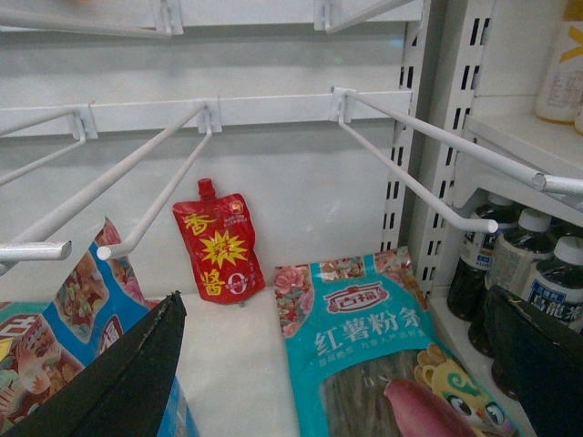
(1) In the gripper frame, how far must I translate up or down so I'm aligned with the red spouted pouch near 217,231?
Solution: Move the gripper 17.8 centimetres down.
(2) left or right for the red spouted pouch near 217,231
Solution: My answer: left.
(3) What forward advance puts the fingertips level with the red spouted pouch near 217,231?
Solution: The red spouted pouch near 217,231 is 33.6 centimetres ahead.
